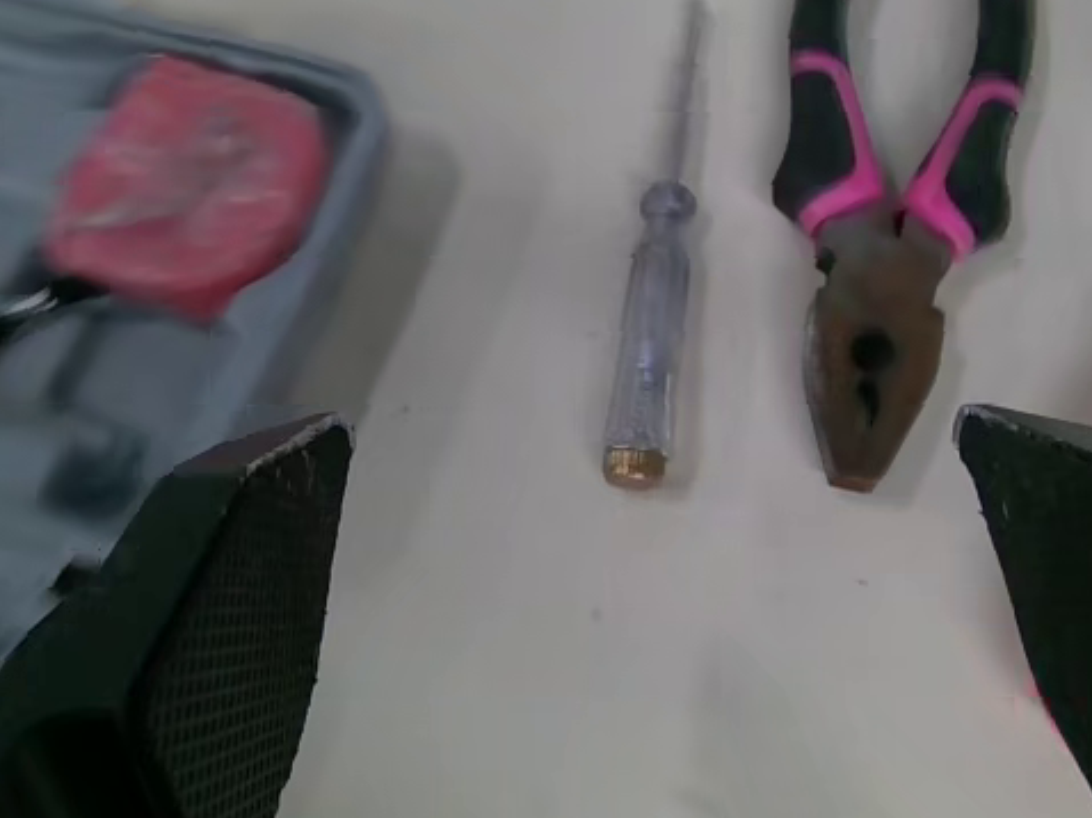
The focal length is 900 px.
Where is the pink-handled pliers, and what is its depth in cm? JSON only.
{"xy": [887, 247], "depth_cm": 17.9}
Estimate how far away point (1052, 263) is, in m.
0.187
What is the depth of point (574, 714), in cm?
16.2
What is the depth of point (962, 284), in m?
0.187
